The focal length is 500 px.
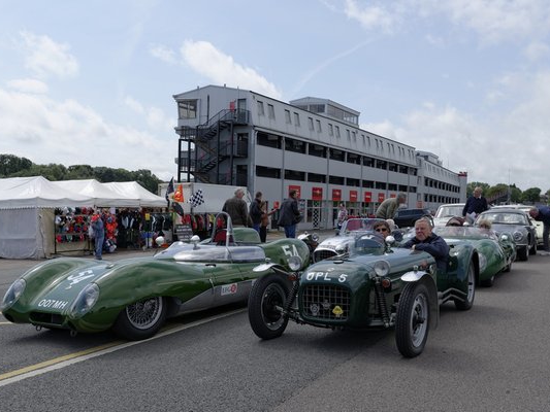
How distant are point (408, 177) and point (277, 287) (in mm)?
67636

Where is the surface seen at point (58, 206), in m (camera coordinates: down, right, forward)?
(0.02, -7.33, 17.08)

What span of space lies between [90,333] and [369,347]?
3064mm

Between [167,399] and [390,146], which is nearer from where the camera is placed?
[167,399]

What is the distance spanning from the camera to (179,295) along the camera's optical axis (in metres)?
5.81

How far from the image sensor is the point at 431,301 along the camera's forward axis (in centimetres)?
528

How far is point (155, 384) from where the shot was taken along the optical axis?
13.3 ft

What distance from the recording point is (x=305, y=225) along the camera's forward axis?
43696 mm

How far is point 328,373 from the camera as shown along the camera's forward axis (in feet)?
14.3

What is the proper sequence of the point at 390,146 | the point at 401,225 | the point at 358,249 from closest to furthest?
the point at 358,249
the point at 401,225
the point at 390,146

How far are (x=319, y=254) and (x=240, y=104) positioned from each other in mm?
30366

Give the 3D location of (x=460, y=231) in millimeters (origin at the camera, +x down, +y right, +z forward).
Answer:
(512, 3767, 10169)

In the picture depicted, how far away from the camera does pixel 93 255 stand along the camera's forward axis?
57.6ft

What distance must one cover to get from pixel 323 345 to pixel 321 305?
0.49 metres

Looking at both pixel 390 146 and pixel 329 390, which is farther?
pixel 390 146

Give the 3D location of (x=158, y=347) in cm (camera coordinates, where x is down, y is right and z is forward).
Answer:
(146, -120, 518)

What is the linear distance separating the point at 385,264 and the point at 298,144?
4028 cm

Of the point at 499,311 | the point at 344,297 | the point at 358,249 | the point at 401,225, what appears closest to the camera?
the point at 344,297

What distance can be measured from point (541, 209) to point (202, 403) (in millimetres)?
13593

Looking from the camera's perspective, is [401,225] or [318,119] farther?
[318,119]

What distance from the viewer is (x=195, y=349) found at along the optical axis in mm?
5113

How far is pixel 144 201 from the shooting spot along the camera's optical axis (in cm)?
2143

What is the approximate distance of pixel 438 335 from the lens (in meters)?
5.75
